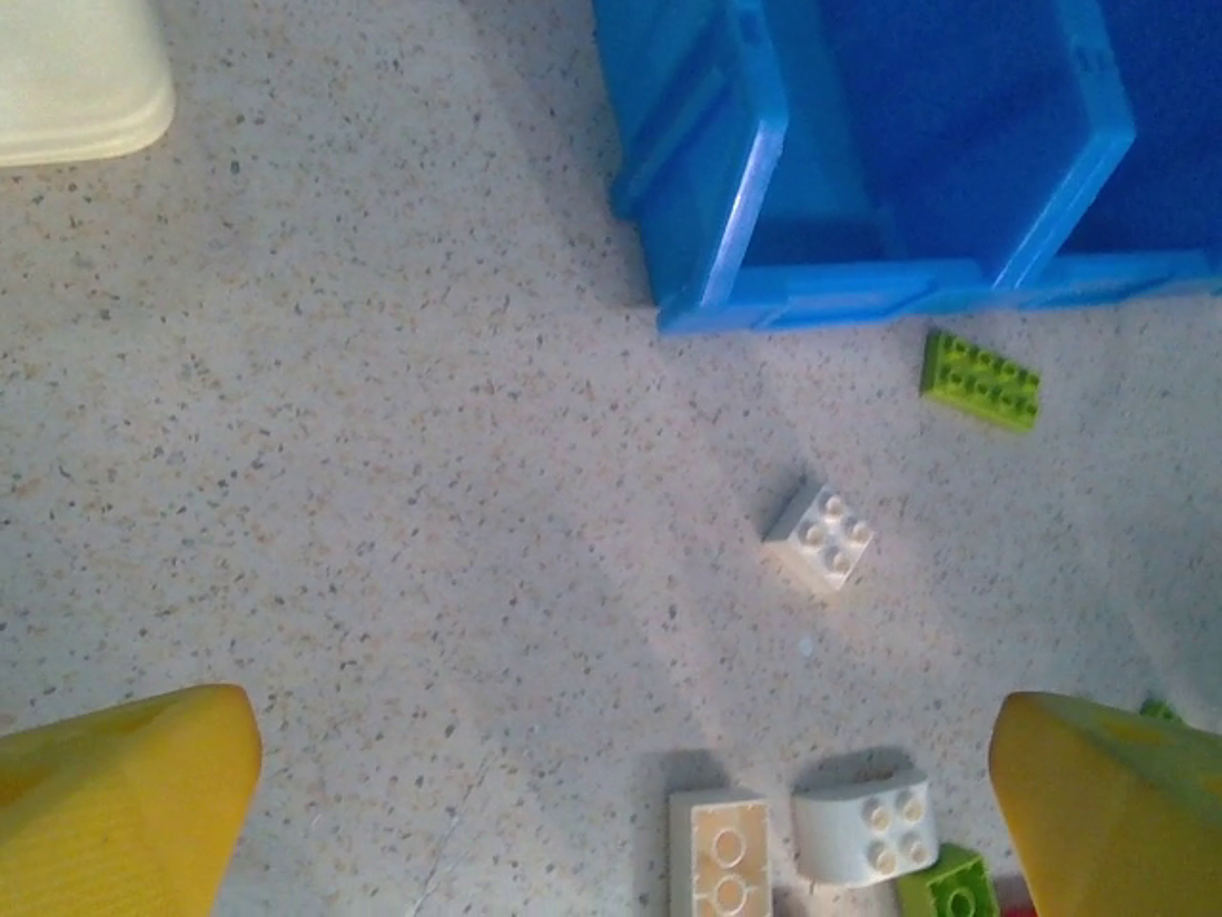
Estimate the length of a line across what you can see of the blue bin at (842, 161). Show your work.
Real span ~ 18.3 cm
Edges: (625, 166), (1116, 166)
Span in pixels = 1116 - 625 = 491 px
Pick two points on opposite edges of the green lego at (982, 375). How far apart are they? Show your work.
Real span ~ 3.2 cm
Edges: (969, 411), (992, 352)
Span in pixels = sqrt((992 - 969)**2 + (411 - 352)**2) = 63 px
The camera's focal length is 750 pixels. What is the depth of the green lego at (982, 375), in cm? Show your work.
Distance from the camera = focal length * real span / span in pixels = 750 * 3.2 / 63 = 38.1 cm
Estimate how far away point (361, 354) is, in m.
0.272
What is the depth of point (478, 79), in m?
0.307
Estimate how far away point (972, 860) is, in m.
0.299
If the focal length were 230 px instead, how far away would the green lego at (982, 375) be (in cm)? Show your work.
Distance from the camera = focal length * real span / span in pixels = 230 * 3.2 / 63 = 11.7 cm
